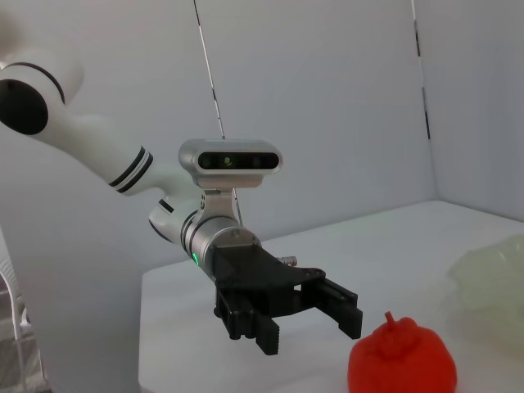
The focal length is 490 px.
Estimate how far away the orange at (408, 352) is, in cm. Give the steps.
True size ≈ 7.9 cm
Opposite edges: (350, 352), (449, 352)
Size in the image = 449 - 350 = 99 px
Depth = focal length * true size / size in the image = 490 * 7.9 / 99 = 39.1 cm
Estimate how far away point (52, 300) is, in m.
0.874
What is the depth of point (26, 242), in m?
0.845
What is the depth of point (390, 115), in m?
0.960
